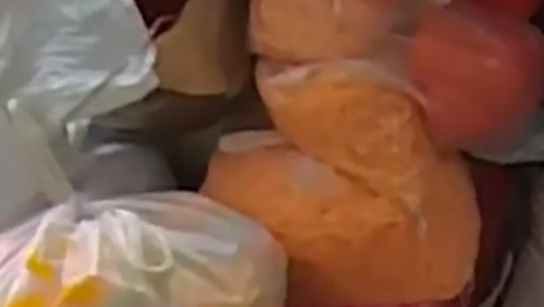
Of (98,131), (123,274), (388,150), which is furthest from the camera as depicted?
(98,131)

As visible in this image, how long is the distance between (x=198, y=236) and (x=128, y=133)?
33.1 centimetres

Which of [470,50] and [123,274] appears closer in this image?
[123,274]

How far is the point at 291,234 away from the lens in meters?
1.351

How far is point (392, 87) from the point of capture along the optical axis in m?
1.350

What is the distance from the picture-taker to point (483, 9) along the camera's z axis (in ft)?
4.353

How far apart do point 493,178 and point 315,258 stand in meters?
0.295

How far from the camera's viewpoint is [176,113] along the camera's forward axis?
1.472m

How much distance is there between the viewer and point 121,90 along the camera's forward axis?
4.289 feet

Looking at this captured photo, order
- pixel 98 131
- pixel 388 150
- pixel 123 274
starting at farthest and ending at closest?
pixel 98 131 > pixel 388 150 > pixel 123 274

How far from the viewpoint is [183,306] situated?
3.777 feet

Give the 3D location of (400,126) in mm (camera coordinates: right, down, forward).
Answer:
(155, -32, 1308)

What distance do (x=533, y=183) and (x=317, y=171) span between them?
322 mm

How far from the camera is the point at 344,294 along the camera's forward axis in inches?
54.11

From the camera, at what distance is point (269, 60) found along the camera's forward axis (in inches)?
56.69

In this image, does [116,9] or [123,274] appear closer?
[123,274]

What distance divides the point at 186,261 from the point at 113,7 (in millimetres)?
358

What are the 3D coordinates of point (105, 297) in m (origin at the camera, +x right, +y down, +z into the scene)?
(-0.172, 0.150, 1.152)

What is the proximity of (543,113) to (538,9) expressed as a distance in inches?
6.29

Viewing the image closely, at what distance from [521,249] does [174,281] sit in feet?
1.966

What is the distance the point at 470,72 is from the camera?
136.3cm

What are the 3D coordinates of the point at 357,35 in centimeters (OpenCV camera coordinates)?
(10.9, -15.0, 138.1)

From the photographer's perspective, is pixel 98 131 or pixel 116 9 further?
pixel 98 131
